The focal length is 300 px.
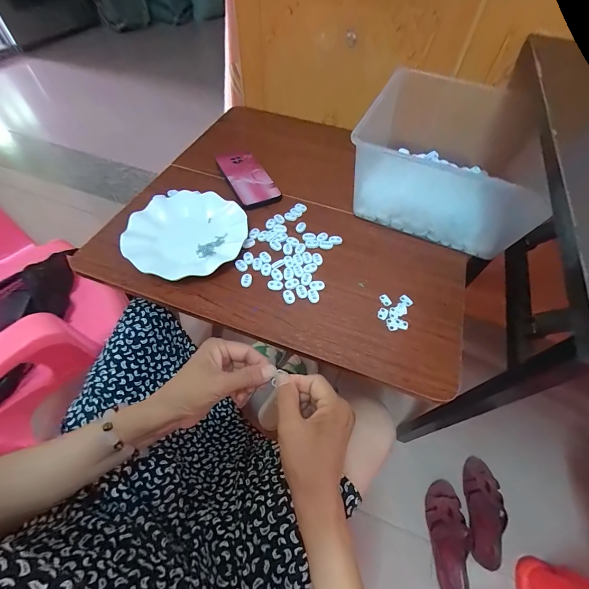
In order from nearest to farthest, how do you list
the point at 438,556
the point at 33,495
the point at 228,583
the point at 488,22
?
the point at 33,495
the point at 228,583
the point at 488,22
the point at 438,556

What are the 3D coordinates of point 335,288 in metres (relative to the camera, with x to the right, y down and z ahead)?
(0.062, -0.008, 0.452)

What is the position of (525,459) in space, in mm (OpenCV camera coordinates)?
(608, 433, 783)

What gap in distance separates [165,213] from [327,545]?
0.51 m

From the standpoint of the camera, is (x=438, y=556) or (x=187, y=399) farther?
(x=438, y=556)

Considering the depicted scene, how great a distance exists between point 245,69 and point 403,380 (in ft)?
2.68

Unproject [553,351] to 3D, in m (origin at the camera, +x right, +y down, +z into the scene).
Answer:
(0.321, 0.071, 0.370)

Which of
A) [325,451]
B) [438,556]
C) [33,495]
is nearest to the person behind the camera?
[325,451]

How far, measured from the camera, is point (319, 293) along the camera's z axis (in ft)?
1.45

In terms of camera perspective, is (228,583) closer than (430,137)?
Yes

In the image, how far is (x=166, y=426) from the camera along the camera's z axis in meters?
0.29

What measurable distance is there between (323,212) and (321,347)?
0.893ft

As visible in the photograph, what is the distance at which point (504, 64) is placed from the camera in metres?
0.56

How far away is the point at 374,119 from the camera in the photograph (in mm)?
604

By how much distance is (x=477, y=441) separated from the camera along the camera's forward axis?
0.83 m

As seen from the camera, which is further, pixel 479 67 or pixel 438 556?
pixel 438 556

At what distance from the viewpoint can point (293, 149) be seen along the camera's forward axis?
0.79 metres

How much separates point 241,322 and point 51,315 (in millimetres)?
300

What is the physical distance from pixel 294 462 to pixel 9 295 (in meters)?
0.75

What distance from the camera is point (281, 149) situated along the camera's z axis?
2.574 ft

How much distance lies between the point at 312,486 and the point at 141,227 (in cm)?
44.9

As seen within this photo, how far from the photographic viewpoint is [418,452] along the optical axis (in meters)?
0.86

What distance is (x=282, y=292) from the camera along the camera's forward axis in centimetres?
44.1
